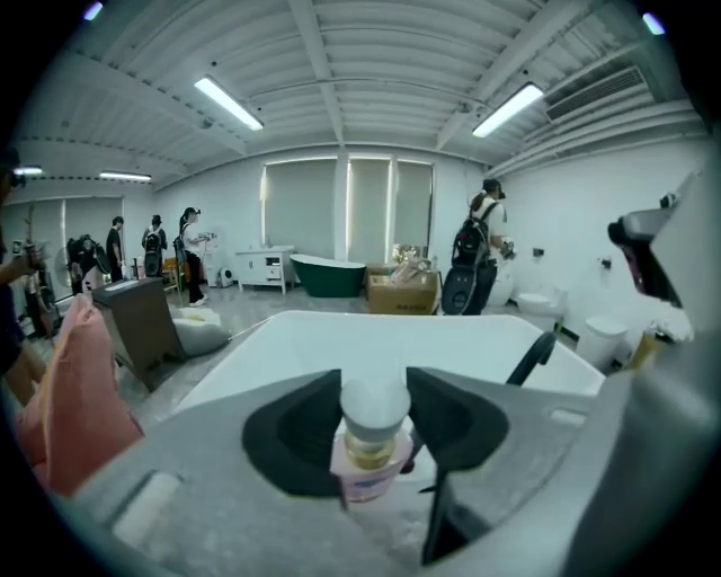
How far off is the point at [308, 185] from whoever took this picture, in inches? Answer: ~116 inches.
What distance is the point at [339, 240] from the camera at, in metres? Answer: ~3.21 metres.
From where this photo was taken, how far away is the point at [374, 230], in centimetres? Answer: ~328 centimetres.
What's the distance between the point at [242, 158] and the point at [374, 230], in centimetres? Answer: ~322 centimetres.
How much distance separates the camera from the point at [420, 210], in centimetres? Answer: ~319 centimetres.
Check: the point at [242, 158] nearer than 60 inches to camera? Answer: No.
